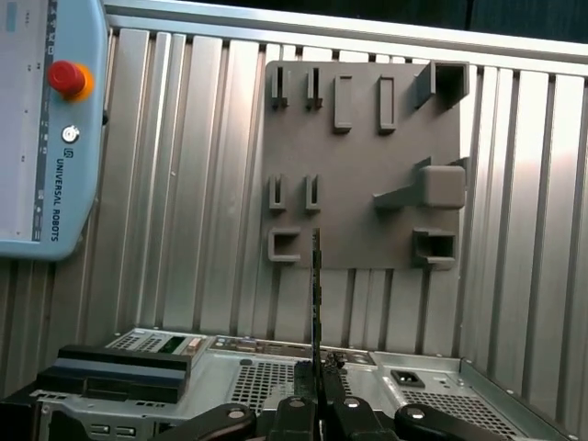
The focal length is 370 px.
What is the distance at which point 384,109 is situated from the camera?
374 mm

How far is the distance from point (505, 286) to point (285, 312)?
0.24m

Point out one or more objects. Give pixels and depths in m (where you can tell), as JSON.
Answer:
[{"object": "ram", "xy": [316, 293]}, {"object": "teach pendant", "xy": [46, 130], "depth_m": 0.348}, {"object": "fixture", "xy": [367, 175], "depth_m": 0.380}]

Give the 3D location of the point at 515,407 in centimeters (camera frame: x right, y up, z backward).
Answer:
(17.4, -14.2, -28.1)

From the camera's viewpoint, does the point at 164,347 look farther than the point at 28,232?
No

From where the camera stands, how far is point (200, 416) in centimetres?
10.2

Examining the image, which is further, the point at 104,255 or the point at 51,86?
the point at 104,255

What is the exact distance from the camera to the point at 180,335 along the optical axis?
1.186 feet

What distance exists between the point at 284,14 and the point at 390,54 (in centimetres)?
12.3

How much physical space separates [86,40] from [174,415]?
0.34 meters

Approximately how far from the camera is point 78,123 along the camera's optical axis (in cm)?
34.3

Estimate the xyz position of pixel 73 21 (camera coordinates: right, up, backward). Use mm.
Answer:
(-209, 194, -343)

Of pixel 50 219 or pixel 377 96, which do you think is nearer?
pixel 50 219

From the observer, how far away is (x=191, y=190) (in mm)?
383

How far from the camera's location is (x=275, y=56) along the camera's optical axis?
386mm

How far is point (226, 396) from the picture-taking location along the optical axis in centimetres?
24.6

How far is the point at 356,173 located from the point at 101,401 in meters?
0.29

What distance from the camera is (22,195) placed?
349mm
